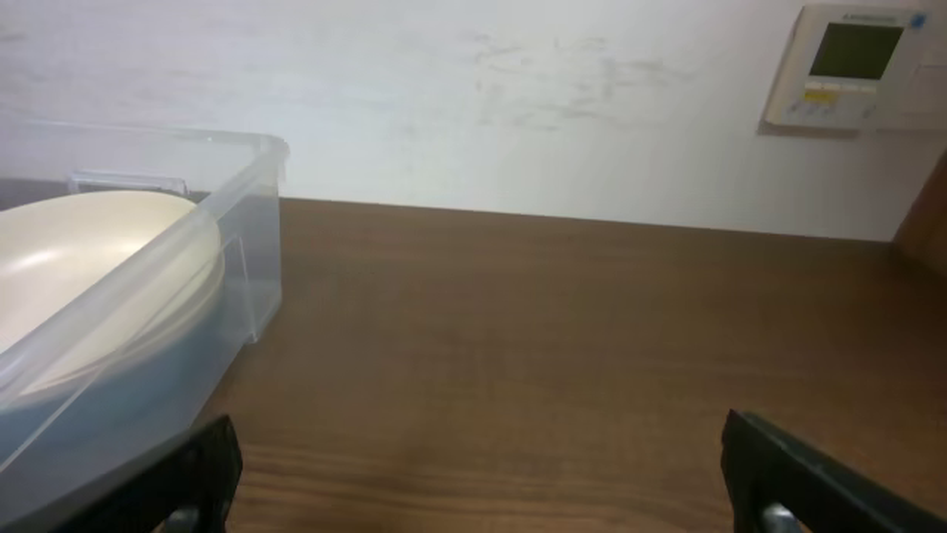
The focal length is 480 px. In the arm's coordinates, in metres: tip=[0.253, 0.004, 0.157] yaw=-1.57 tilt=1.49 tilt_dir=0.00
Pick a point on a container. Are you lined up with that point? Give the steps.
Container: at (77, 427)
Where the gripper would land if lowered vertically: below the picture
Gap right in the picture ≈ -0.163 m
Gap up in the picture ≈ 0.076 m
Picture right, in the arm's axes = (cos(yaw), sin(yaw)) = (cos(-1.57), sin(-1.57)) = (0.001, -1.000)
Picture up, in the arm's axes = (-sin(yaw), cos(yaw)) = (1.000, 0.001)
Move = gap right × picture right + gap up × picture up = -0.163 × (0.001, -1.000) + 0.076 × (1.000, 0.001) = (0.076, 0.163) m
Target = tip + move = (0.253, 0.004) + (0.076, 0.163) = (0.329, 0.167) m
Length of the move = √(0.076² + 0.163²) = 0.180 m
Lined up (within 0.02 m)? 0.180 ≥ 0.02, so no
